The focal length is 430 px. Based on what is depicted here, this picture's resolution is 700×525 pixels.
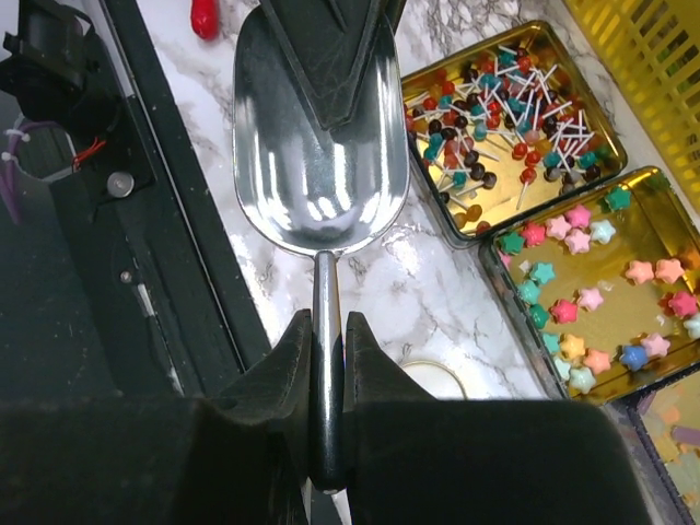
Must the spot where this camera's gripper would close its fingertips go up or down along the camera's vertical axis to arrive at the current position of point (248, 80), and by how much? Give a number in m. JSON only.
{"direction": "up", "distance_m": 0.084}

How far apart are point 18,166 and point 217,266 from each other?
0.854 ft

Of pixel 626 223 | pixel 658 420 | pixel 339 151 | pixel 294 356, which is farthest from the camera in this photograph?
pixel 626 223

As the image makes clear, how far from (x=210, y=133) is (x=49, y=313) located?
256 millimetres

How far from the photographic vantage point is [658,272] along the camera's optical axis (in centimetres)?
40.4

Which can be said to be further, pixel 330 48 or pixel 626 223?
pixel 626 223

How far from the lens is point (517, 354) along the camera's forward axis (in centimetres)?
41.7

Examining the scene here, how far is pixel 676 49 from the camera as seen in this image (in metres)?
0.36

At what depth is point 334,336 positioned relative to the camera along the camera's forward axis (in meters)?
0.12

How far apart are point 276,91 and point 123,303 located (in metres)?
0.38

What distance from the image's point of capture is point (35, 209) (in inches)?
18.38

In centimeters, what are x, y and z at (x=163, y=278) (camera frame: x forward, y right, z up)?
(44.9, -19.9, -1.4)

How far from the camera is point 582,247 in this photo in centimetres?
40.9

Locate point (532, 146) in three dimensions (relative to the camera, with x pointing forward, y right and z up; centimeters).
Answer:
(44.2, 18.5, 12.3)

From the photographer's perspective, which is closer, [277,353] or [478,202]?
[277,353]

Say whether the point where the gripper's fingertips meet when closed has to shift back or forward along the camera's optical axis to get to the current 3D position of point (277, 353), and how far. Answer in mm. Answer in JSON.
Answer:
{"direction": "back", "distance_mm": 47}

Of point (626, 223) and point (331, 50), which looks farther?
point (626, 223)

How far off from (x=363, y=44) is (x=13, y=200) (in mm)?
496

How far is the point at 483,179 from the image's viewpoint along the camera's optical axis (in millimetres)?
432

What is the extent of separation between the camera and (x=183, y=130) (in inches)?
18.72

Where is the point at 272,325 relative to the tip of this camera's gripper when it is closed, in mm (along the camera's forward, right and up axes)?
(287, -75, -42)

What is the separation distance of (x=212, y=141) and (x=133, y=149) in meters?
0.09

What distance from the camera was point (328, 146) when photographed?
0.15m

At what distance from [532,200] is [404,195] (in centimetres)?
34.0

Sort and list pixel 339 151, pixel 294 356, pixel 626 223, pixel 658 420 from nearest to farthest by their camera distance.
pixel 294 356 < pixel 339 151 < pixel 658 420 < pixel 626 223

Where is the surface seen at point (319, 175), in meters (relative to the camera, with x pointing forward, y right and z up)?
(0.144, -0.011, 0.030)

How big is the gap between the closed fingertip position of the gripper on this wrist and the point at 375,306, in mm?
285
